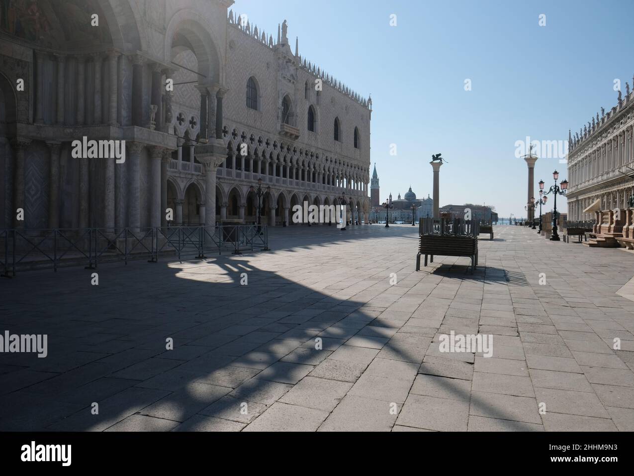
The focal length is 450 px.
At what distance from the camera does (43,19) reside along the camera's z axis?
13970mm

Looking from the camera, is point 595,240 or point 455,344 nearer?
point 455,344

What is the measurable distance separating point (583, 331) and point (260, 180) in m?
27.0

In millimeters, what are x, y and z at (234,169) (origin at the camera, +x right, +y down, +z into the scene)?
(-7771, -6483, 42788)

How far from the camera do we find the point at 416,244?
23.3 m

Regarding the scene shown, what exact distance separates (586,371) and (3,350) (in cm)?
563

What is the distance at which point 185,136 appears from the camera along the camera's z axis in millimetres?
37177

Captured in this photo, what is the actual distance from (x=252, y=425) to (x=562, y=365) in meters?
3.02

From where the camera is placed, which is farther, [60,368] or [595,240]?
[595,240]

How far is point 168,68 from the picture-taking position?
15.6 meters

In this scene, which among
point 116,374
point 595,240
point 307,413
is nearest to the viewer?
point 307,413

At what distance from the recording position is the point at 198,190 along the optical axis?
1562 inches

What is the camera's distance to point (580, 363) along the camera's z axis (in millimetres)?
4312

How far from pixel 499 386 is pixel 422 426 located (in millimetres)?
1091

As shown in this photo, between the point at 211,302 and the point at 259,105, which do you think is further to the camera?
the point at 259,105

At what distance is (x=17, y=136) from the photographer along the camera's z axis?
13496 millimetres

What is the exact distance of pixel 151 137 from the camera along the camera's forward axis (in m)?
14.6

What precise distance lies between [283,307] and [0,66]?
40.6ft

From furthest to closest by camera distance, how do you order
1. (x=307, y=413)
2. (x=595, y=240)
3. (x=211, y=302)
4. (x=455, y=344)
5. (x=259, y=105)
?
(x=259, y=105) > (x=595, y=240) > (x=211, y=302) > (x=455, y=344) > (x=307, y=413)

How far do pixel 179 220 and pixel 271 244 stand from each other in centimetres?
1640

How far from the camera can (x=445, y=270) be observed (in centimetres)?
1152

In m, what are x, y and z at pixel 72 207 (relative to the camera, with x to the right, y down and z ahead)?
(-7.81, -0.98, 14.54)

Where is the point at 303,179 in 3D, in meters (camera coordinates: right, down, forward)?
(-1.76, -7.32, 57.41)
